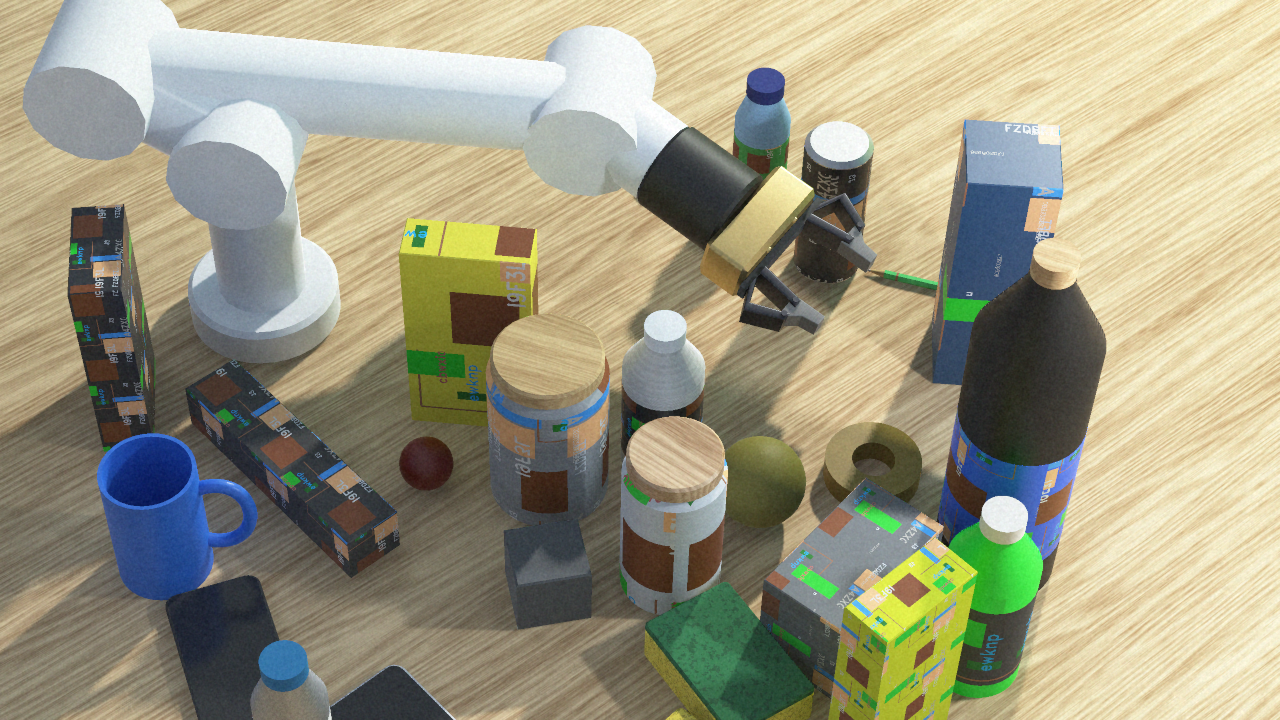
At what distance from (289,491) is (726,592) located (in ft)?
1.059

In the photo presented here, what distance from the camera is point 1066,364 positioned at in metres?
1.522

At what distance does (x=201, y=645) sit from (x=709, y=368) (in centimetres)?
44.8

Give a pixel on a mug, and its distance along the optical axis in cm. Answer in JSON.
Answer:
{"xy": [170, 529], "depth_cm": 163.4}

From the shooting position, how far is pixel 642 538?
162.4 cm

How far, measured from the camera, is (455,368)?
1.753 meters

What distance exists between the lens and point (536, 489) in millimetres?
1698

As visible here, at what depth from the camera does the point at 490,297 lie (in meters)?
1.692

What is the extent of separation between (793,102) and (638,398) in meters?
0.447

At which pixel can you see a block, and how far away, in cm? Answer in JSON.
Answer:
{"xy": [548, 574], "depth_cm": 164.4}

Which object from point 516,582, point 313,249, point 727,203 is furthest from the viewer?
point 313,249

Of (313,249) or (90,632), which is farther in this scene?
(313,249)

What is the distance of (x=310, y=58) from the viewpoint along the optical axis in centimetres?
171.9

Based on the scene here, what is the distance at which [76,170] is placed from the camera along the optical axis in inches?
77.80

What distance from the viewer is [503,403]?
1.648 metres

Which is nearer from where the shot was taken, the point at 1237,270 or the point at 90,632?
the point at 90,632

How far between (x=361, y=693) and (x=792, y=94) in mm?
703

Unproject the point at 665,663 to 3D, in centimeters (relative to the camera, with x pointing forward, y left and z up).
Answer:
(163.3, -1.7, -20.8)

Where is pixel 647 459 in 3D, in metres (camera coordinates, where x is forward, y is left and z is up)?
(1.596, -0.005, -0.067)
